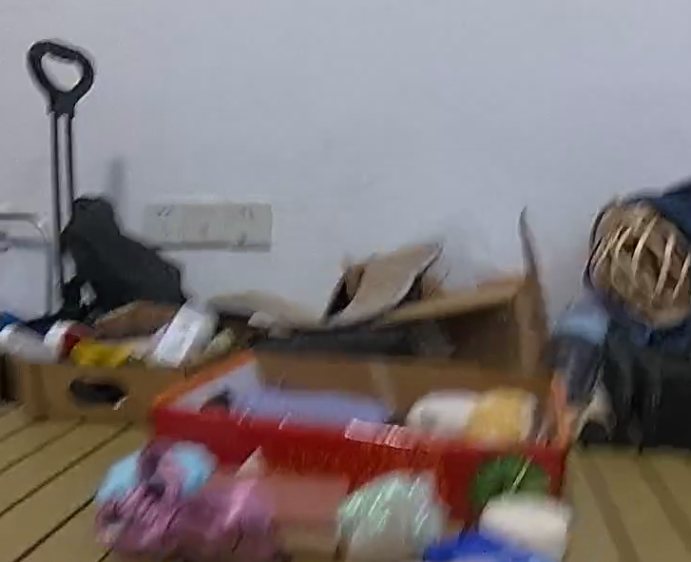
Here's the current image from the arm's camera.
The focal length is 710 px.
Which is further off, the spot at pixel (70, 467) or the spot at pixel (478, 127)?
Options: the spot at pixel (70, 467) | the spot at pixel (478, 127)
the spot at pixel (478, 127)
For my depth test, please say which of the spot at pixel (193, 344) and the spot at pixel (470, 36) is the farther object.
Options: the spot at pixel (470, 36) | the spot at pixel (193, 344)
the spot at pixel (470, 36)
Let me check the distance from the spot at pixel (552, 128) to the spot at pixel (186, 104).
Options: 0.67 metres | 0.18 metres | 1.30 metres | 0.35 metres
0.67 metres
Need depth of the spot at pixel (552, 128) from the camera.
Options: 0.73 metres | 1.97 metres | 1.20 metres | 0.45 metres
1.20 metres
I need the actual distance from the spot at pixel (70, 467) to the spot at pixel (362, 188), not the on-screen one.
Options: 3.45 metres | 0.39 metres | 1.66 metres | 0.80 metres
0.80 metres
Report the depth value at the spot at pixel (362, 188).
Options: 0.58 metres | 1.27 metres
1.27 metres
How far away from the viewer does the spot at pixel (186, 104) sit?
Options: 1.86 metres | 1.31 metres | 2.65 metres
1.31 metres
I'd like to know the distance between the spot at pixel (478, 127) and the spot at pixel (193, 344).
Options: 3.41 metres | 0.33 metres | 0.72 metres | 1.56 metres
0.72 metres
